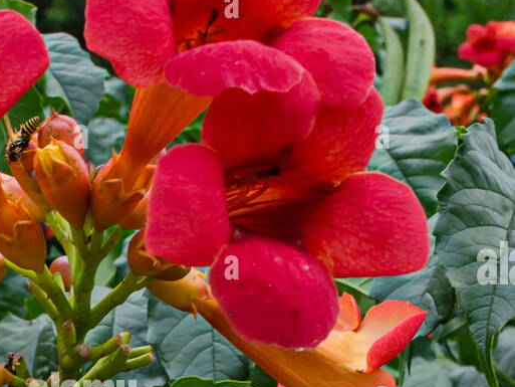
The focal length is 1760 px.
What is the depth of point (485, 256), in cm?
46.0
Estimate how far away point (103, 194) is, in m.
0.411
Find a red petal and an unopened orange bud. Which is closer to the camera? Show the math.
Red petal: at (233, 69), depth ~ 36.4 cm
Unopened orange bud: at (63, 181), depth ~ 41.1 cm
Comparison: 36.4 < 41.1
Answer: red petal
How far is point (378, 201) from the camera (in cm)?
39.1
